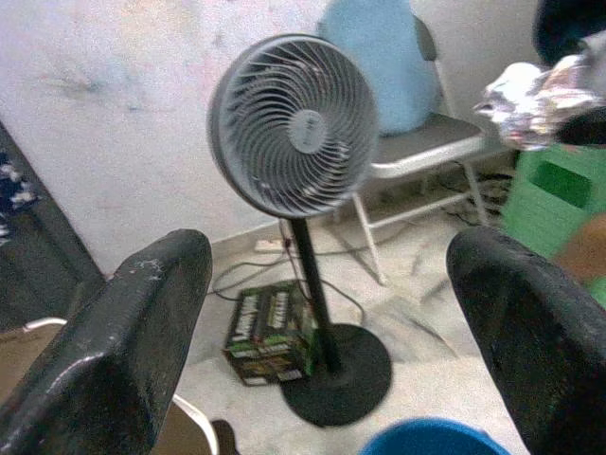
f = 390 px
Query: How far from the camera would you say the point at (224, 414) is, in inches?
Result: 36.4 in
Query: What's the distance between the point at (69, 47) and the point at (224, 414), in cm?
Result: 102.6 cm
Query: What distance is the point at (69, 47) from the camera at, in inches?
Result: 39.9 in
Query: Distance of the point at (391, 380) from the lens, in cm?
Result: 90.5 cm
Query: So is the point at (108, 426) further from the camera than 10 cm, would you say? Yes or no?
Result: no
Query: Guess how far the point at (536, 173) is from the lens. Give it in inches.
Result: 38.7 in
